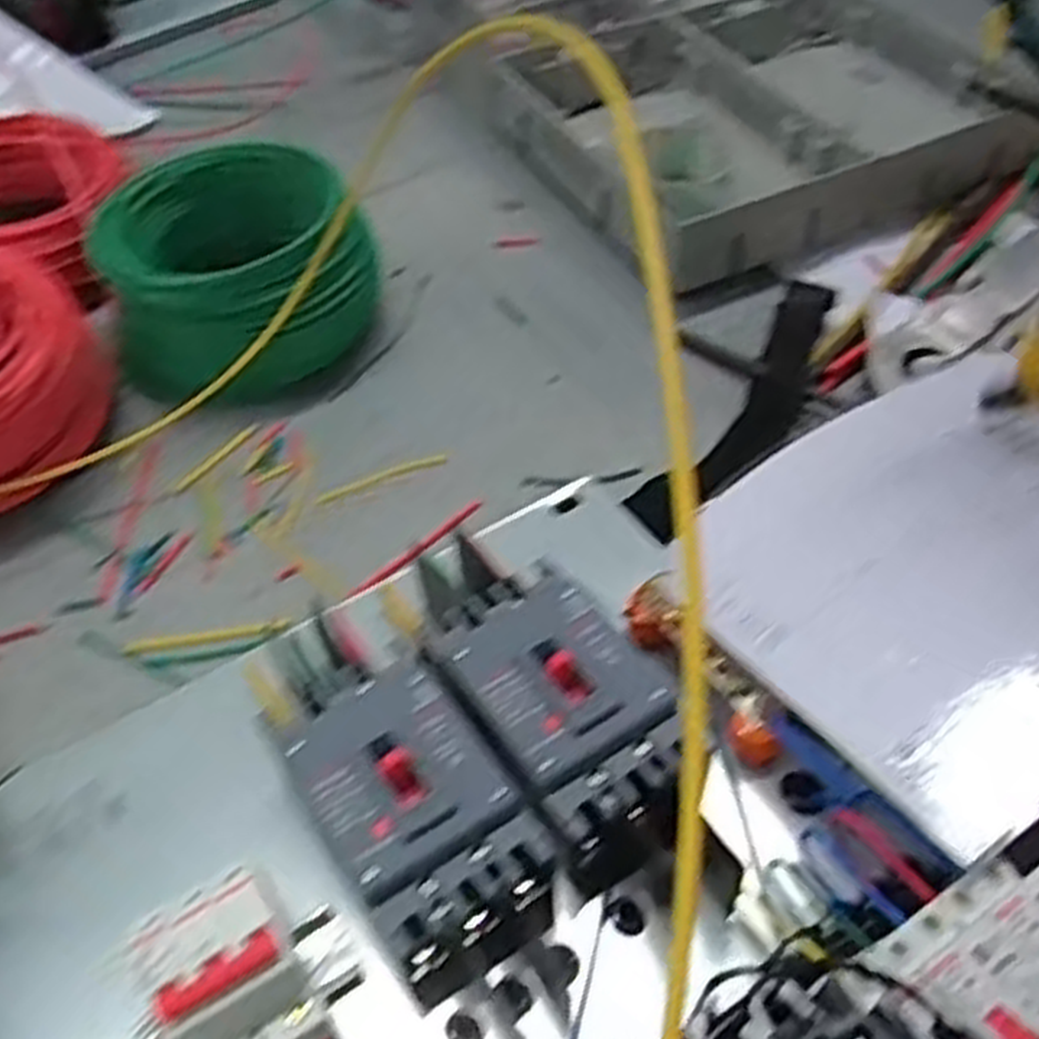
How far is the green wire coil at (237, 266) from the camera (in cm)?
73.6
